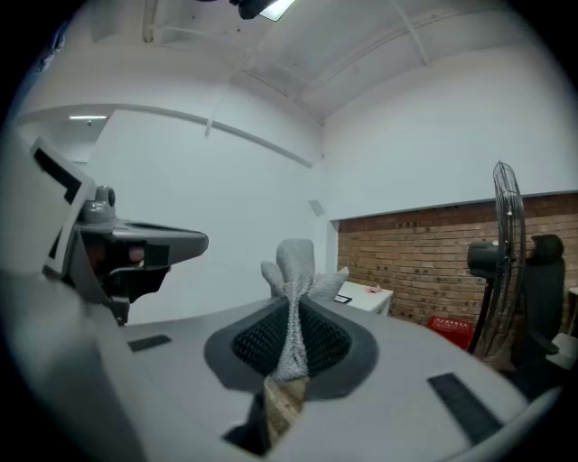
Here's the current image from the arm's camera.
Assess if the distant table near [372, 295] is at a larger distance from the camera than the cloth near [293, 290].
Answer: yep
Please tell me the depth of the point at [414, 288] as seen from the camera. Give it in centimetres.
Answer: 89.1 centimetres
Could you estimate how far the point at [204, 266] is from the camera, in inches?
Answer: 36.2 inches
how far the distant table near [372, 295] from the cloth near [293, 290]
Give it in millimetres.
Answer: 1015 millimetres
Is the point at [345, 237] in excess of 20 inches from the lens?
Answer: yep
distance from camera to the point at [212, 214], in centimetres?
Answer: 98.2 centimetres
